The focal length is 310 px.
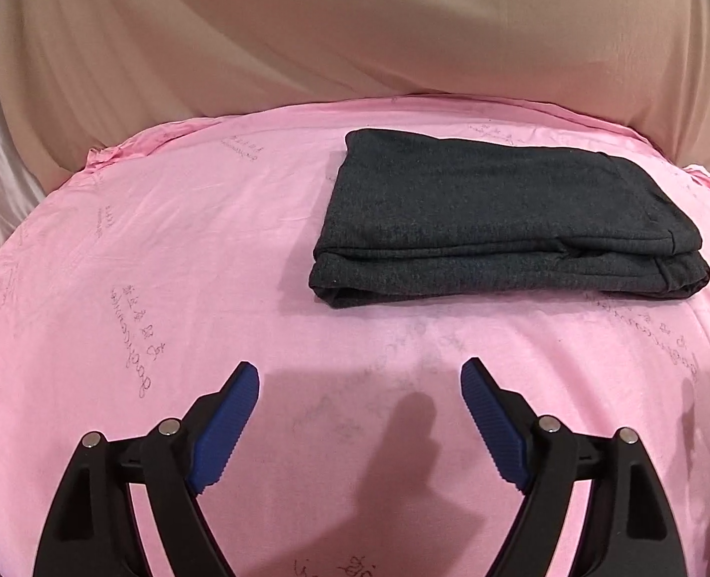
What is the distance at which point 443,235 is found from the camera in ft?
0.522

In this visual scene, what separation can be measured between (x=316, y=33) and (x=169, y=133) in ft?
0.940

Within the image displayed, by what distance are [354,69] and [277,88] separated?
0.358 ft

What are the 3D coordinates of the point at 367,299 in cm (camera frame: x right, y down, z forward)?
(0.8, 0.6, 18.0)

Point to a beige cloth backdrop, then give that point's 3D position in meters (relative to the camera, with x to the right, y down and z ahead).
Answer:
[360,44], at (0.007, -0.294, 0.287)

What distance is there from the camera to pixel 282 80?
0.339m

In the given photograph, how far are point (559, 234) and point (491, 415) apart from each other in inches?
4.70

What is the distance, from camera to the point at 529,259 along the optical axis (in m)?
0.153

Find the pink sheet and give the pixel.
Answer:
[161,264]

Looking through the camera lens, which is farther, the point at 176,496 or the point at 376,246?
the point at 376,246

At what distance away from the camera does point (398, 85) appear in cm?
35.0

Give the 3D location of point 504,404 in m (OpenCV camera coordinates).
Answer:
(0.047, 0.036, 0.084)

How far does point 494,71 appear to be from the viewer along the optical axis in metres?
0.307

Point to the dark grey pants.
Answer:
(500,224)

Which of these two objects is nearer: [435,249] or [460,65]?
[435,249]

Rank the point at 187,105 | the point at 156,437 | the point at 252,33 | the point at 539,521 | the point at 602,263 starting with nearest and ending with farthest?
1. the point at 539,521
2. the point at 156,437
3. the point at 602,263
4. the point at 252,33
5. the point at 187,105

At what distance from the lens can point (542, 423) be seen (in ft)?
0.230

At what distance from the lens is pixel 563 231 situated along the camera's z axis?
0.484 ft

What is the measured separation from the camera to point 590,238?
14.4 cm

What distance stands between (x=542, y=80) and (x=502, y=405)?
1.482 feet
